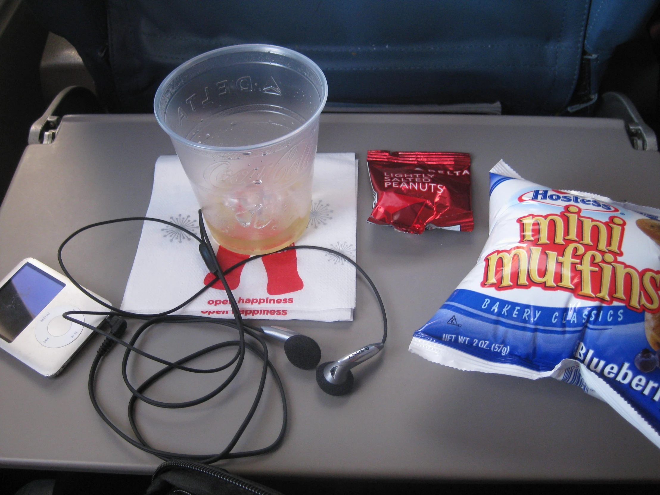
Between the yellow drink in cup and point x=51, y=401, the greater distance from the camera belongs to the yellow drink in cup.
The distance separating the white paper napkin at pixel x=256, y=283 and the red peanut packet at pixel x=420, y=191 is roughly 0.105 m.
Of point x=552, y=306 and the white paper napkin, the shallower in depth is point x=552, y=306.
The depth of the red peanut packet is 0.327 m.
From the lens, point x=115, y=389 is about 0.275 m away.
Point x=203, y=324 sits 0.294 m from the camera.
